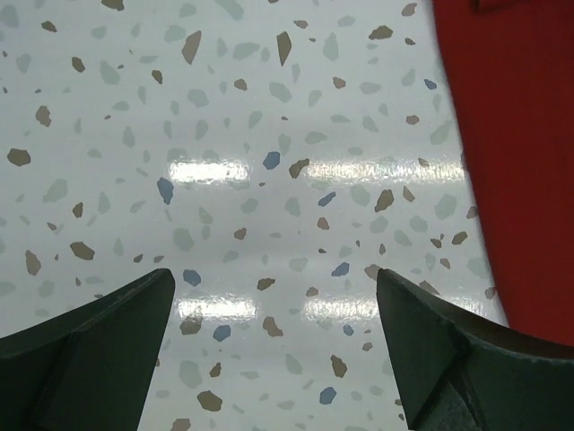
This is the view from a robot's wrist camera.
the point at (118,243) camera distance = 28.3 cm.
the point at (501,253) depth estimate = 27.8 cm.
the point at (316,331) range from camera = 28.3 cm.
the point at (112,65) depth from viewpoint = 28.0 cm.
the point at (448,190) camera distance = 28.0 cm.
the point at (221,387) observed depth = 28.4 cm.
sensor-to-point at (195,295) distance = 28.3 cm.
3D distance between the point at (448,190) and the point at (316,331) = 15.6 cm.
